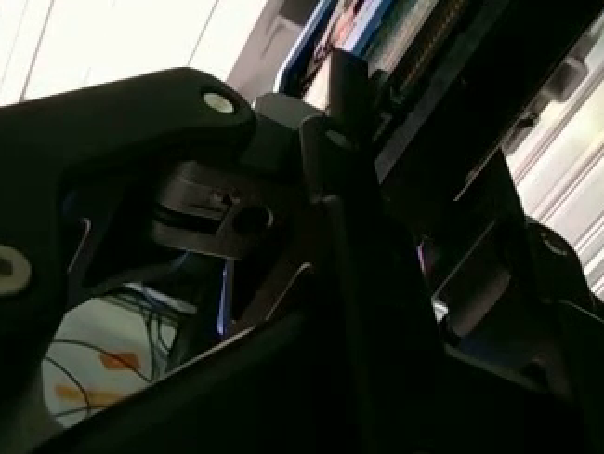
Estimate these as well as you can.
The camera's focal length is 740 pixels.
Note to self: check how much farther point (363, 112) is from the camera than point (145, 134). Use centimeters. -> 3.2
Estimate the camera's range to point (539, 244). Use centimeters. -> 12.2
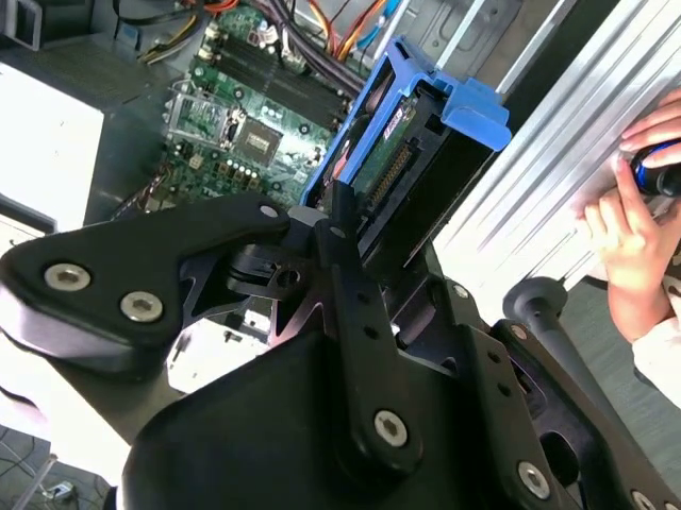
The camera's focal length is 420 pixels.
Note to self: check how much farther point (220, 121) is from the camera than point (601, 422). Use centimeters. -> 34.6
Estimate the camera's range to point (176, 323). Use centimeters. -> 7.0
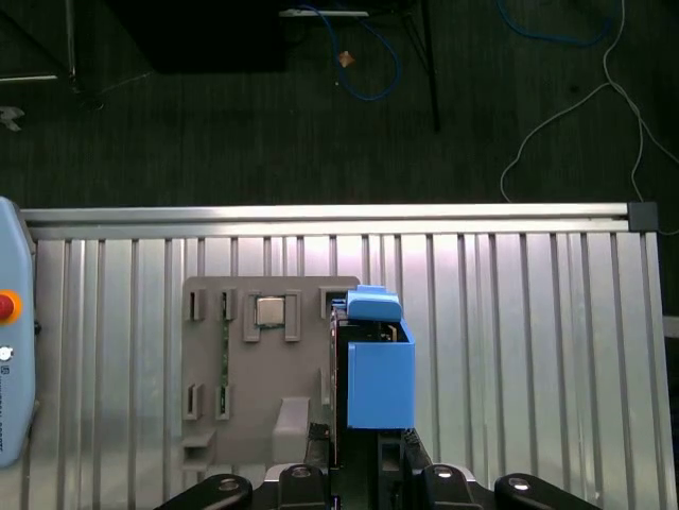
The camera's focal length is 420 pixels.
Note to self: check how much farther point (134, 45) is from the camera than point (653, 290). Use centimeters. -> 84.6
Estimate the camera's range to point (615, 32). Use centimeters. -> 147.1
